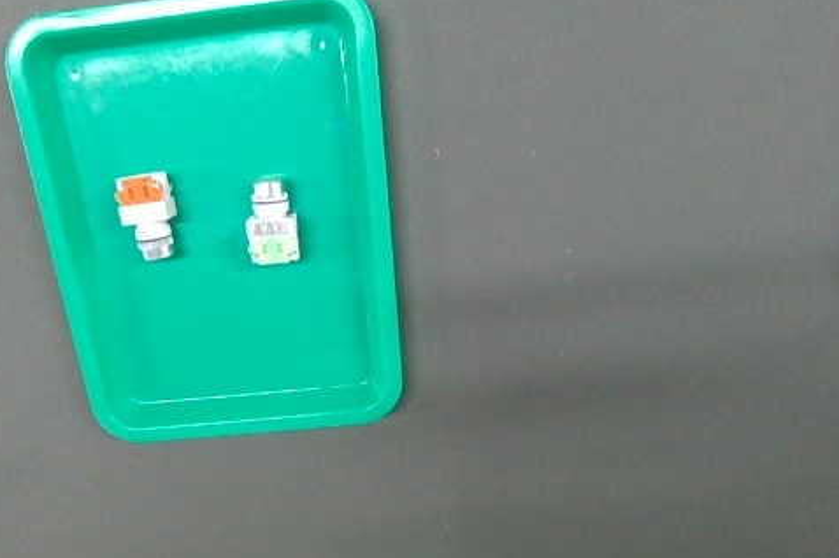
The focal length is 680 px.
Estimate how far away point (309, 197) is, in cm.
53.5
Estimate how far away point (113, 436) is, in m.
0.62
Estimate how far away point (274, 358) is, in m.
0.58
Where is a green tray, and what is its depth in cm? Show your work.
Position in the image: (222, 90)
Opposite edges: (47, 237), (387, 195)
Span in the image = √((387 - 47)² + (237 - 195)²) = 343 px
Physical span ≈ 26.5 cm
Distance from the camera = focal length · physical span / span in the image = 680 · 26.5 / 343 = 52.5 cm
